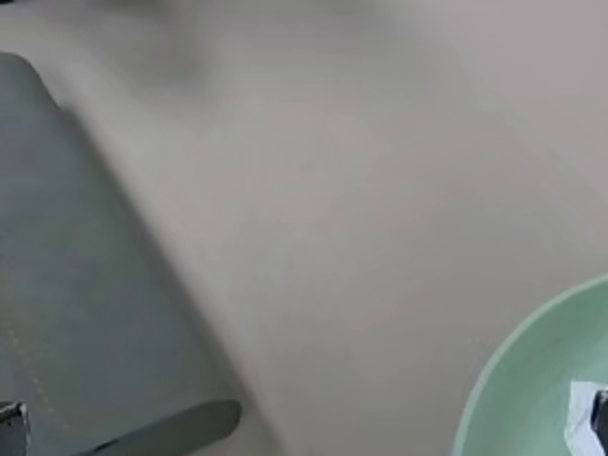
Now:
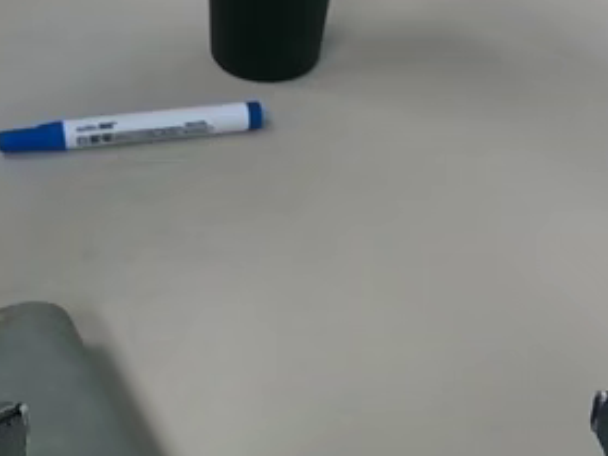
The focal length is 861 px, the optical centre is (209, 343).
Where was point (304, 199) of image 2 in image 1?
out of view
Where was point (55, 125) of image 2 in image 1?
out of view
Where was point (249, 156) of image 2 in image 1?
out of view
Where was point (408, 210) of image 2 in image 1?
out of view
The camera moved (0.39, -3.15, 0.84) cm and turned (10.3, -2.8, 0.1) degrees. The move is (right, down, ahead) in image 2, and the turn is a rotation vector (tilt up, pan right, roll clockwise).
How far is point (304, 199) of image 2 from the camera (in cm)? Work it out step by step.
Match in image 1: out of view, so can't triangulate
Depth ≈ 38.0 cm
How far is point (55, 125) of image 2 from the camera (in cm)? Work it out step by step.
Match in image 1: out of view, so can't triangulate
Depth ≈ 39.7 cm
